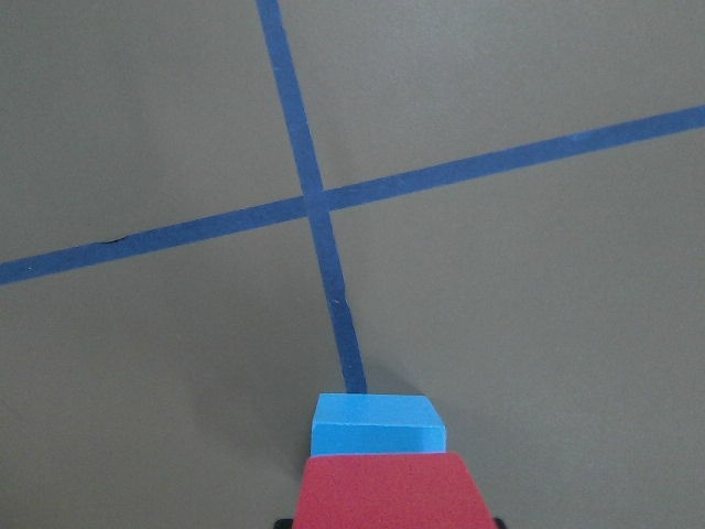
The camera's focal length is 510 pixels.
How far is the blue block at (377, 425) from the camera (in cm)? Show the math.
Actual size ~ 5.0 cm
Opposite edges: (312, 425), (444, 425)
Size in pixels = 444 - 312 = 132 px
Depth = focal length * actual size / size in pixels = 510 * 5.0 / 132 = 19.3 cm
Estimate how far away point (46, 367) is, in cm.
24.1
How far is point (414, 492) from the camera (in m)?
0.143
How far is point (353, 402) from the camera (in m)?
0.222
